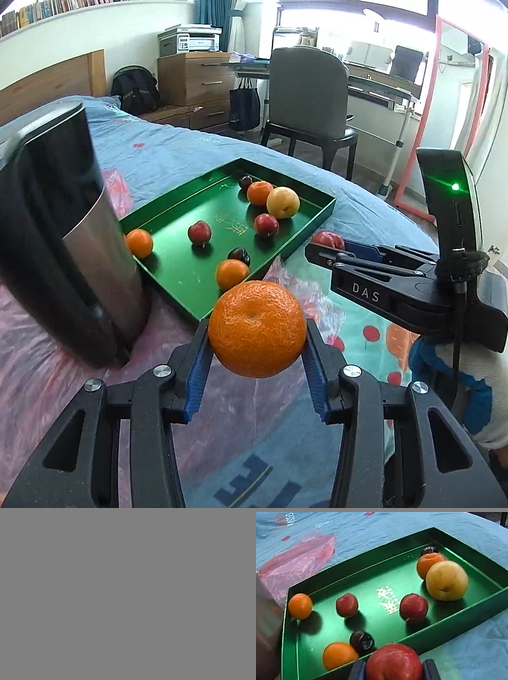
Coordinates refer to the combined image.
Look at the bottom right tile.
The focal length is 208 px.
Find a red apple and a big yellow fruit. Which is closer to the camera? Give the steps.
Red apple: pixel (394, 676), depth ≈ 10.2 cm
Big yellow fruit: pixel (447, 581), depth ≈ 23.6 cm
Comparison: 10.2 < 23.6
Answer: red apple
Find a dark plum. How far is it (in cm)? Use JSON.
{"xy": [362, 640], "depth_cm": 22.2}
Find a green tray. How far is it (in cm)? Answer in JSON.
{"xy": [487, 601], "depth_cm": 20.8}
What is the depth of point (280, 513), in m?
0.98
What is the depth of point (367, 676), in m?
0.11
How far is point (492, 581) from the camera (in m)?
0.27
